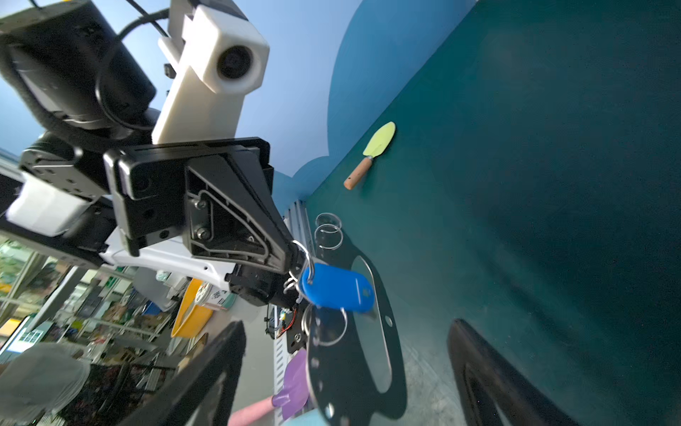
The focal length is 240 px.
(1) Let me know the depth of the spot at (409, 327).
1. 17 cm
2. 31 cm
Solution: 2
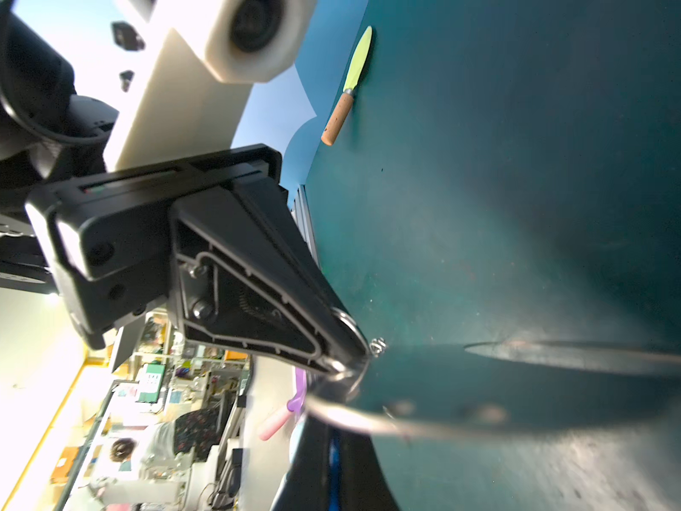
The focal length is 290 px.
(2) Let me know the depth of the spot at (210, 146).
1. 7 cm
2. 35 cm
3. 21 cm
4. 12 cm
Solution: 4
